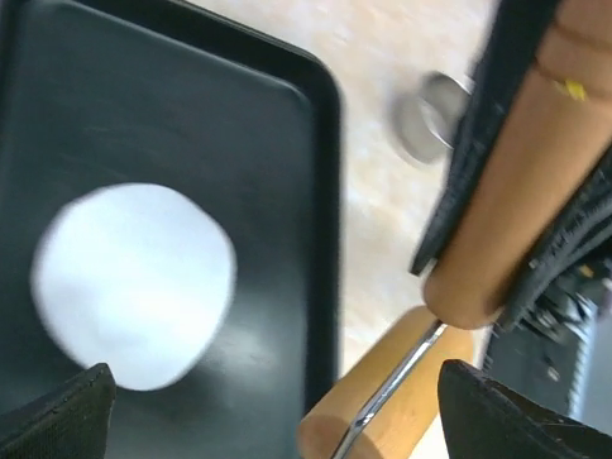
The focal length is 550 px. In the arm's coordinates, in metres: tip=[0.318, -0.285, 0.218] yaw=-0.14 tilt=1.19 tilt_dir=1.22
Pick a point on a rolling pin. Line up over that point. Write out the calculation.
Rolling pin: at (611, 38)
Where the gripper would land: (127, 416)
Offset right in the picture ≈ 0.059 m
Offset up in the picture ≈ 0.080 m
Picture right, in the arm's axes = (cos(yaw), sin(yaw)) = (cos(-0.14), sin(-0.14)) = (0.990, -0.140)
Picture up, in the arm's axes = (-sin(yaw), cos(yaw)) = (0.140, 0.990)
Move = offset right × picture right + offset up × picture up = 0.059 × (0.990, -0.140) + 0.080 × (0.140, 0.990) = (0.070, 0.071) m
Target = tip + move = (0.318, -0.285) + (0.070, 0.071) = (0.388, -0.214) m
Length of the move = √(0.070² + 0.071²) = 0.100 m
Lined up before moving (within 0.02 m)? 0.100 ≥ 0.02, so no
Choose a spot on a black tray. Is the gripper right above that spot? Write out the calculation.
Black tray: at (157, 95)
Where the gripper would land: (127, 416)
Offset right in the picture ≈ 0.003 m
Offset up in the picture ≈ 0.216 m
Picture right, in the arm's axes = (cos(yaw), sin(yaw)) = (cos(-0.14), sin(-0.14)) = (0.990, -0.140)
Picture up, in the arm's axes = (-sin(yaw), cos(yaw)) = (0.140, 0.990)
Move = offset right × picture right + offset up × picture up = 0.003 × (0.990, -0.140) + 0.216 × (0.140, 0.990) = (0.033, 0.213) m
Target = tip + move = (0.318, -0.285) + (0.033, 0.213) = (0.351, -0.072) m
Length of the move = √(0.033² + 0.213²) = 0.216 m
Lined up (within 0.02 m)? 0.216 ≥ 0.02, so no
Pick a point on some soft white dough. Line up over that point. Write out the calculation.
Soft white dough: at (134, 266)
Where the gripper would land: (127, 416)
Offset right in the picture ≈ -0.005 m
Offset up in the picture ≈ 0.088 m
Picture right, in the arm's axes = (cos(yaw), sin(yaw)) = (cos(-0.14), sin(-0.14)) = (0.990, -0.140)
Picture up, in the arm's axes = (-sin(yaw), cos(yaw)) = (0.140, 0.990)
Move = offset right × picture right + offset up × picture up = -0.005 × (0.990, -0.140) + 0.088 × (0.140, 0.990) = (0.007, 0.088) m
Target = tip + move = (0.318, -0.285) + (0.007, 0.088) = (0.325, -0.197) m
Length of the move = √(0.007² + 0.088²) = 0.088 m
Lined up before moving (within 0.02 m)? 0.088 ≥ 0.02, so no
